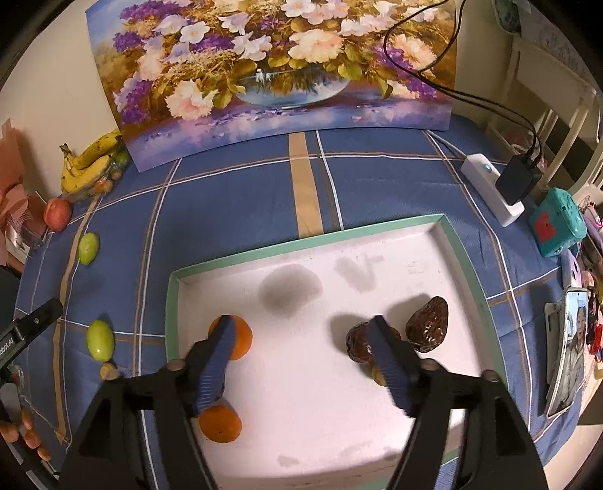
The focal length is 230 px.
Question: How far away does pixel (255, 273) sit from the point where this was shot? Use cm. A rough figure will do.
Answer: 22cm

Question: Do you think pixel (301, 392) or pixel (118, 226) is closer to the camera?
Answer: pixel (301, 392)

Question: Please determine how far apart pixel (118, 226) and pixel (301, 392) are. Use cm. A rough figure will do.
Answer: 35cm

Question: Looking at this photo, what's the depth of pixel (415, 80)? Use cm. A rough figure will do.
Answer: 25cm

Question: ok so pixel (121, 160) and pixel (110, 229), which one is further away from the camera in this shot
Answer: pixel (121, 160)

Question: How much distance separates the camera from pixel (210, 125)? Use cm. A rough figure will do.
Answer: 30cm

